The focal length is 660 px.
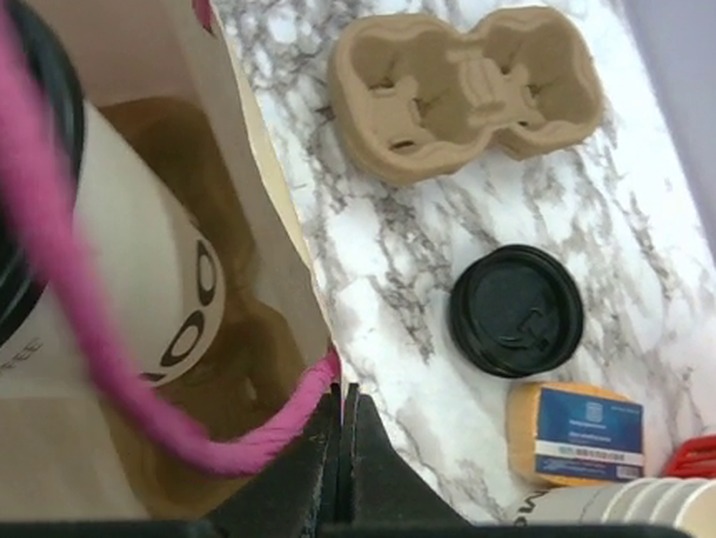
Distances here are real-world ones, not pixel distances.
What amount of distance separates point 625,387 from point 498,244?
16.2 cm

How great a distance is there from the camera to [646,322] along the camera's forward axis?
0.554m

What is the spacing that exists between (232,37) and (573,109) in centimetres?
25.6

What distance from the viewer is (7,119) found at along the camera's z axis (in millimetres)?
106

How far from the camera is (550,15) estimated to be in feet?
1.633

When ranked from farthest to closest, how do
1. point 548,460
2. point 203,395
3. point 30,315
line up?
point 548,460 → point 203,395 → point 30,315

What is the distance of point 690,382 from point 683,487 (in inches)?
9.78

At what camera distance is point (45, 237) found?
112mm

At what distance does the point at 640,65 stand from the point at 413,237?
1.035 feet

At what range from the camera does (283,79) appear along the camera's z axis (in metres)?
0.469

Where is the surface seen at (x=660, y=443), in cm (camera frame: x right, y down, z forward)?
(25.4, 14.7, 53.0)

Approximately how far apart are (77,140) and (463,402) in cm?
38.7

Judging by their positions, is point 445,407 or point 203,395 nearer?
point 203,395

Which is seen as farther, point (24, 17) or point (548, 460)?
point (548, 460)

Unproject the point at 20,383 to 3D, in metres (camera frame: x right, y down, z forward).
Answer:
(-0.068, 0.023, 0.132)

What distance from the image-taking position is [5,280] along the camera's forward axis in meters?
0.106

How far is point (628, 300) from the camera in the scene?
0.551 meters

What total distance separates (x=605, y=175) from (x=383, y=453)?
528 millimetres

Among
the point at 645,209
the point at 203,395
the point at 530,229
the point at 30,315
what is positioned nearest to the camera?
the point at 30,315

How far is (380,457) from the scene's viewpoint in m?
0.102

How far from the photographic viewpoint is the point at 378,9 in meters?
0.516

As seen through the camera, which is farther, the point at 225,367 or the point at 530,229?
the point at 530,229

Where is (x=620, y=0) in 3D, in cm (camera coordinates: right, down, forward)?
(24.9, -25.3, 63.2)
